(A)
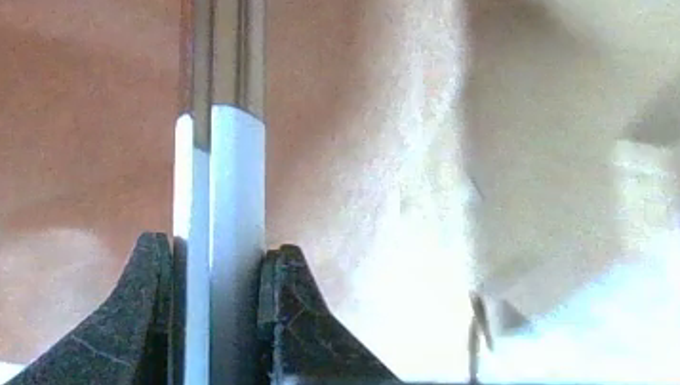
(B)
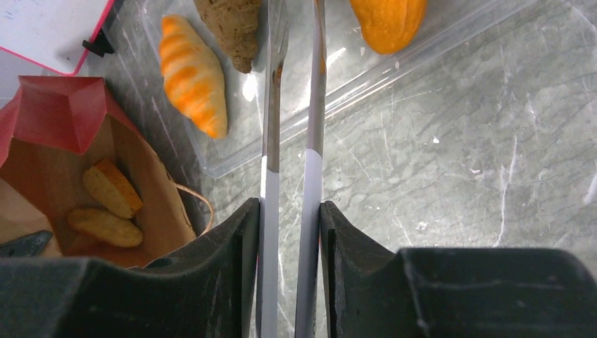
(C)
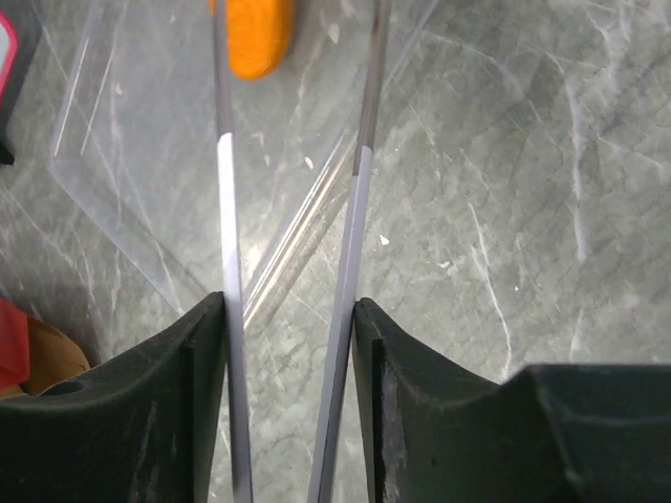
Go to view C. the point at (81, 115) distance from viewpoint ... 37.7 centimeters
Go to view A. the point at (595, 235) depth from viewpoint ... 22.5 centimeters
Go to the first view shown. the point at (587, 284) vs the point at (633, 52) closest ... the point at (633, 52)
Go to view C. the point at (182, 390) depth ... 9.5 centimeters
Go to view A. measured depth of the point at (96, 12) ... 25.9 centimeters
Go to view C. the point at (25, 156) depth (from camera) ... 42.8 centimeters
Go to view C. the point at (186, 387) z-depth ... 9.7 centimeters
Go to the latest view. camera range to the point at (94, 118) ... 37.0 centimeters
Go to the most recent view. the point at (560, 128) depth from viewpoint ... 21.4 centimeters
